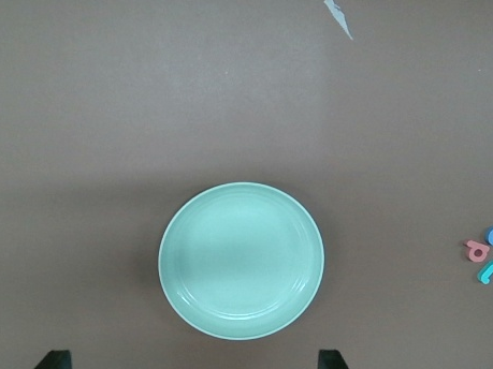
hand lined up w/ the green plate located at (x=242, y=260) to within 2 centimetres? (yes/no)
(Use "NOT_FOUND" if it's out of view.)
No.
